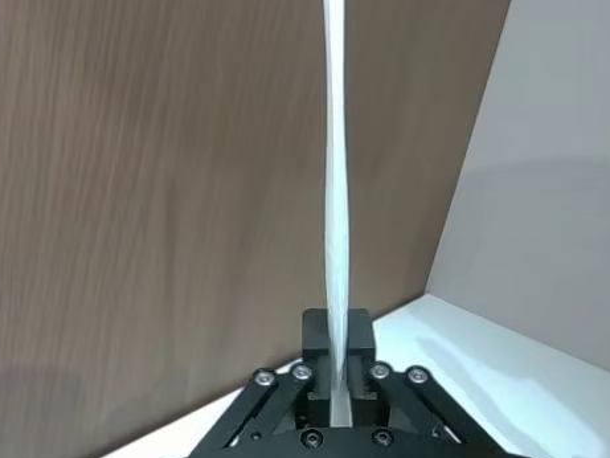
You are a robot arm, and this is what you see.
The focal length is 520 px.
Prompt: Now determine: point (x=397, y=262) or point (x=421, y=114), which is farther from the camera? Format: JSON
Response: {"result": "point (x=397, y=262)"}

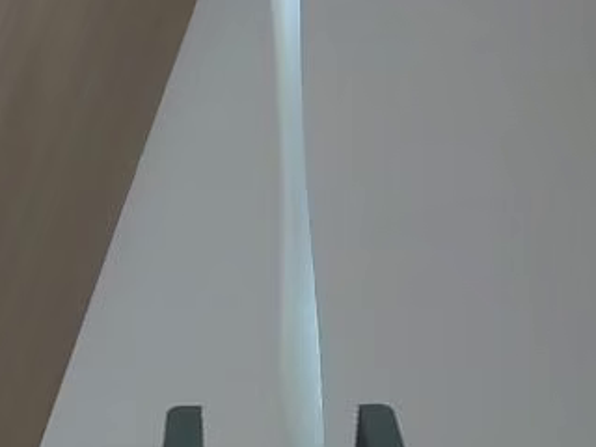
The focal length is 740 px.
Prompt: Now determine: point (x=47, y=129) or point (x=2, y=40), which is farther from the camera? Format: JSON
Response: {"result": "point (x=47, y=129)"}

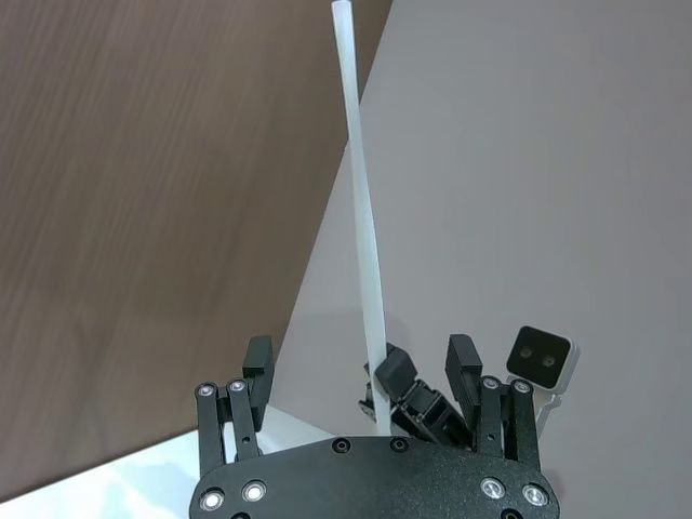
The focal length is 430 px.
Prompt: Now determine: point (x=297, y=254) or point (x=494, y=225), which is farther from the camera? Format: JSON
Response: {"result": "point (x=297, y=254)"}

